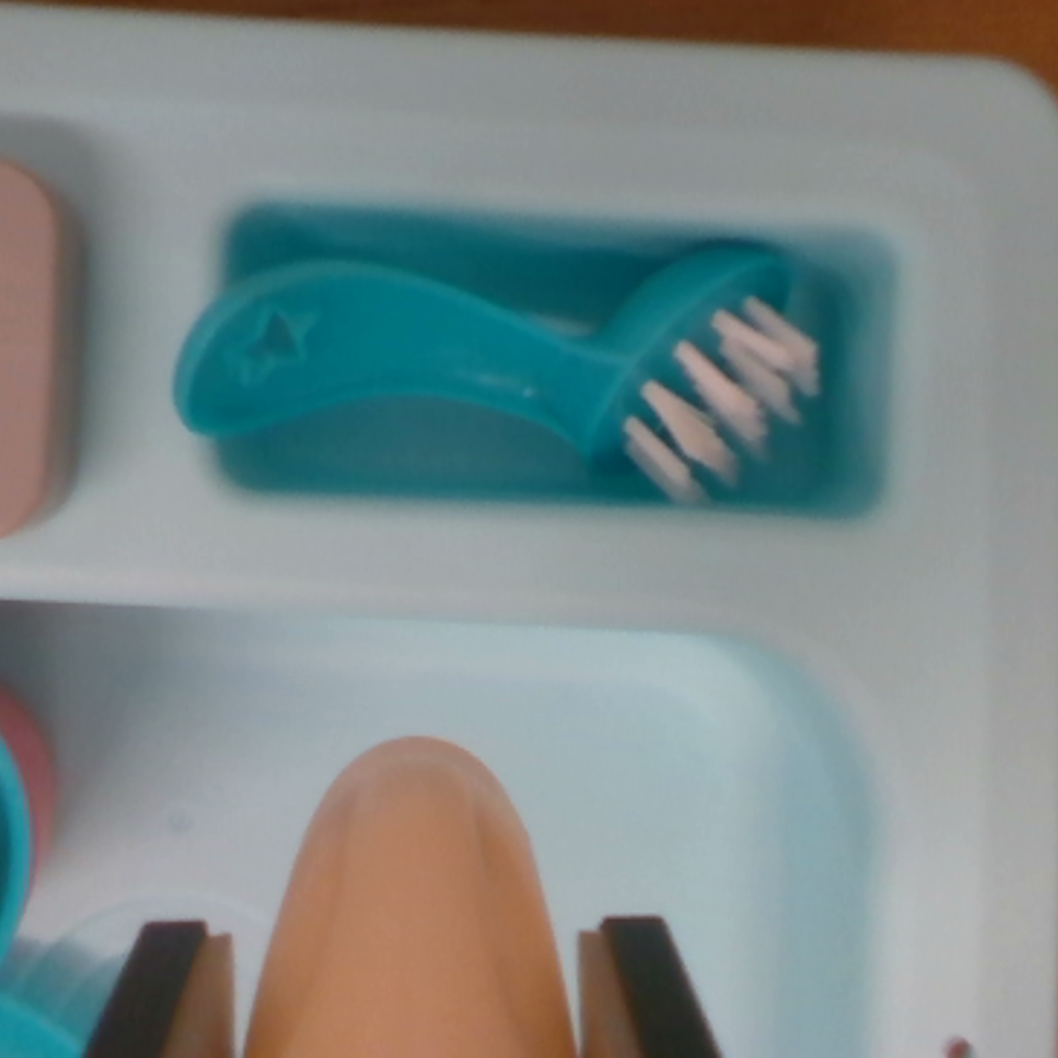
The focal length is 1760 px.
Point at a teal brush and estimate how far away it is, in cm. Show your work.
Pixel: (314, 334)
Opposite edges: (175, 395), (815, 367)
Span in the image = sqrt((815 - 175)^2 + (395 - 367)^2) = 641 px
Physical span ≈ 9.1 cm
Depth = focal length * physical span / span in the image = 1760 * 9.1 / 641 = 25.0 cm
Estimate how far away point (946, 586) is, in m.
0.24
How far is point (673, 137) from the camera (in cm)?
24.3
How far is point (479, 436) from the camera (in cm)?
25.9
